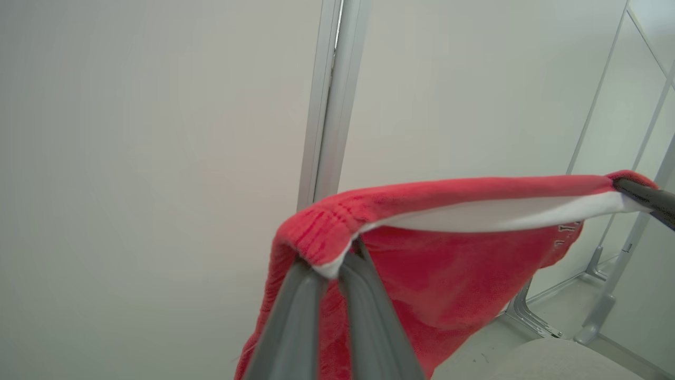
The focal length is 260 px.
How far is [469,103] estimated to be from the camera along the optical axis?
499mm

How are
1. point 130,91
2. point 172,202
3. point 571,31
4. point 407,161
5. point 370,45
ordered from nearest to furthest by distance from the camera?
point 130,91, point 172,202, point 370,45, point 407,161, point 571,31

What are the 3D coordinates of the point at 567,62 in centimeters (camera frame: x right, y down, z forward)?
(60.0, -30.7, 63.6)

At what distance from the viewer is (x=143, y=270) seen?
32.0 cm

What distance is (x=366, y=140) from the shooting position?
16.29 inches

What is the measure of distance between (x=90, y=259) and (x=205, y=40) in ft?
0.922

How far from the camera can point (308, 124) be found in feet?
1.201

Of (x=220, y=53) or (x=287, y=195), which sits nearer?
(x=220, y=53)

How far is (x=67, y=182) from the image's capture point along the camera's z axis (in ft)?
0.856

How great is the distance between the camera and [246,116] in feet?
1.065

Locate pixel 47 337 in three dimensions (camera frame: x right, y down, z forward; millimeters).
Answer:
(-341, 186, 289)

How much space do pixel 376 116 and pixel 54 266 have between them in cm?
44.6

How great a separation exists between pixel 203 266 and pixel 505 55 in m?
0.661

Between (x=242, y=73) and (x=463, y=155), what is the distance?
44.6 centimetres

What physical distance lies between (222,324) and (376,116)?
0.399m

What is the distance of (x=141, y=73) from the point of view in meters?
0.264

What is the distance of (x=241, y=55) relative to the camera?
0.302m

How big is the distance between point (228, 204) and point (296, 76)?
191mm

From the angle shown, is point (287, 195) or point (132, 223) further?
point (287, 195)

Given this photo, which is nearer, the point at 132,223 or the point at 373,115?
the point at 132,223

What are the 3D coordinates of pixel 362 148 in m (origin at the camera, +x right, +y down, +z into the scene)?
(0.045, -0.053, 0.414)

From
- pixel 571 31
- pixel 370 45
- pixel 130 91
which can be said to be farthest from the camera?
pixel 571 31

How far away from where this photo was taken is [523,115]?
59.9 cm
